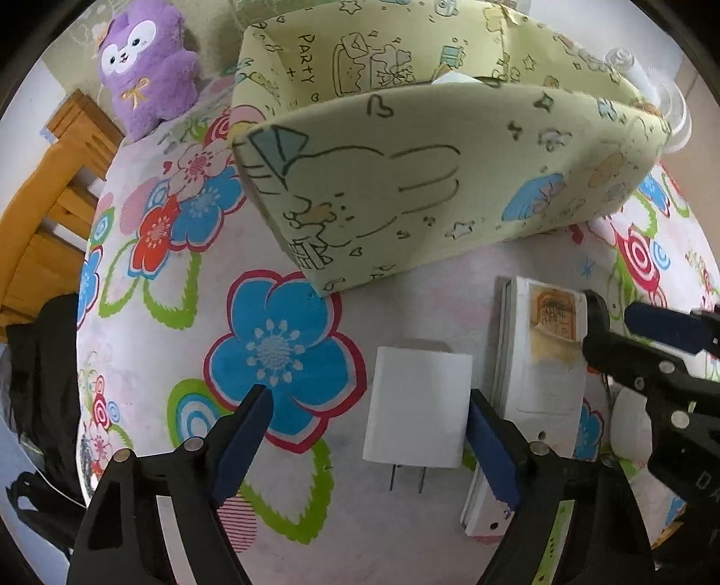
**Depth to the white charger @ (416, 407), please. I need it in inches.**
Approximately 3.8 in.

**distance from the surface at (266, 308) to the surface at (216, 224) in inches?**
~3.0 in

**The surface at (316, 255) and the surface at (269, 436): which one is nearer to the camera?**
That would be the surface at (316, 255).

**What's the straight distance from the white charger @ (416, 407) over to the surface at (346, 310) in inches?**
roughly 2.3 in

